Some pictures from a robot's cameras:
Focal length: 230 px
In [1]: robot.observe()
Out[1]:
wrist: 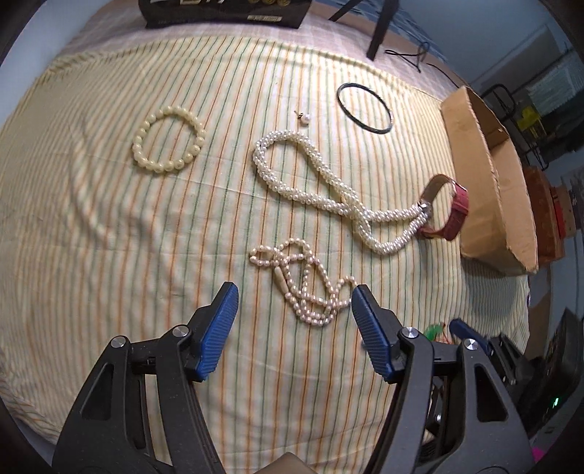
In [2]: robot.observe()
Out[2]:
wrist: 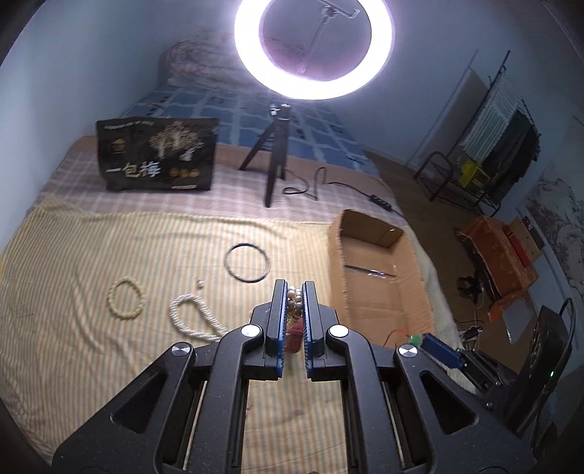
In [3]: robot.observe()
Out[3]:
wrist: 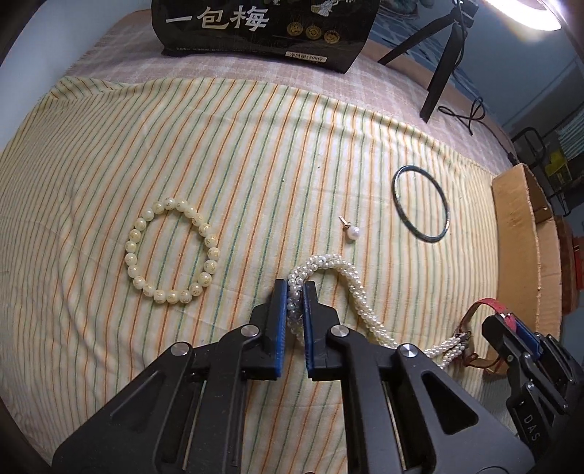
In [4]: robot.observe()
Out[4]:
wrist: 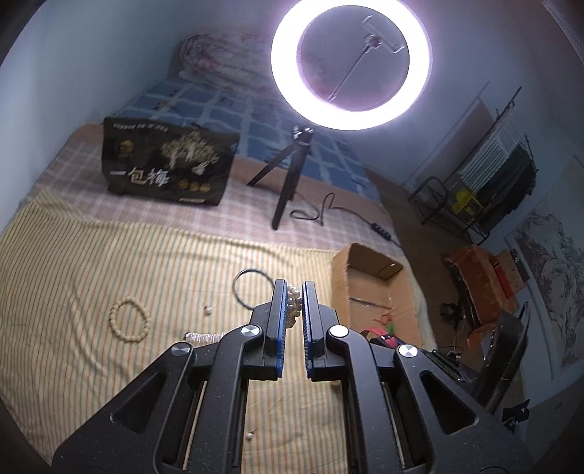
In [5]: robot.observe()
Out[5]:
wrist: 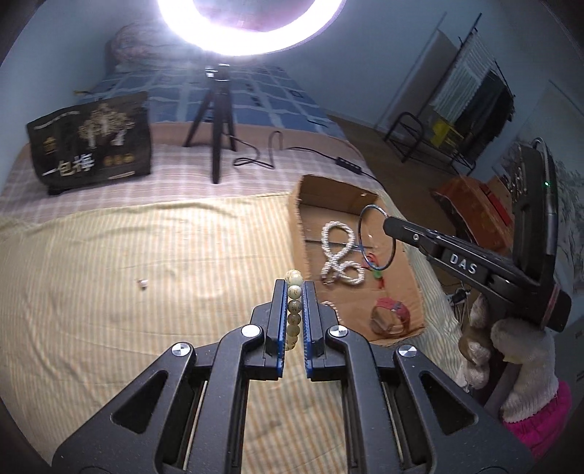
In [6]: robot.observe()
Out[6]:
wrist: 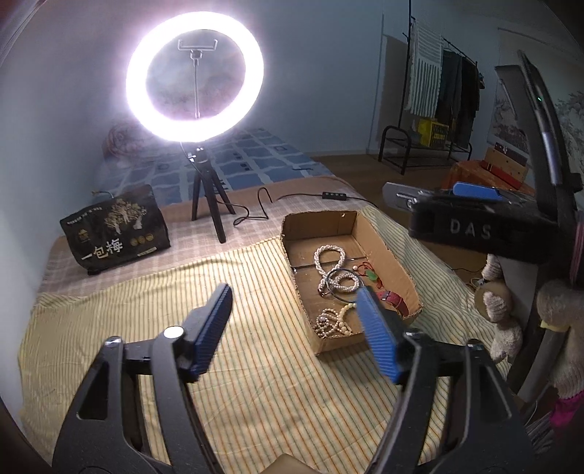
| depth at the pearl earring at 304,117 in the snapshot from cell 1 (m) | 0.176 |
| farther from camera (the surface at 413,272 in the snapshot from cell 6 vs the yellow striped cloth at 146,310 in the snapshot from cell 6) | surface at 413,272 in the snapshot from cell 6 |
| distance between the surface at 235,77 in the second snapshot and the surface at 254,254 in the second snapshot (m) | 0.961 |
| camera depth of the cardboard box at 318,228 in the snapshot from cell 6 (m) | 0.470 |
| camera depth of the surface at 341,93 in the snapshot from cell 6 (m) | 1.704 |
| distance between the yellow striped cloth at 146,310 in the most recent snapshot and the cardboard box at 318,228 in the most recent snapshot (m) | 0.372 |
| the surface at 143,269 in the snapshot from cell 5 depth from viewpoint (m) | 0.236 |
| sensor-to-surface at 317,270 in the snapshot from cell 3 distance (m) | 0.134 |
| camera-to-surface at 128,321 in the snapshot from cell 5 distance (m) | 0.192 |
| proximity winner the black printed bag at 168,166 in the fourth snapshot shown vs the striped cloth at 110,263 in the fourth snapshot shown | striped cloth |
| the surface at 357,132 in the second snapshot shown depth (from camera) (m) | 1.769 |
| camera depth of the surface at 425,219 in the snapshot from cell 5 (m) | 1.266 |
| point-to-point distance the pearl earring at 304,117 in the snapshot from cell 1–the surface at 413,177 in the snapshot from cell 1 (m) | 0.122 |
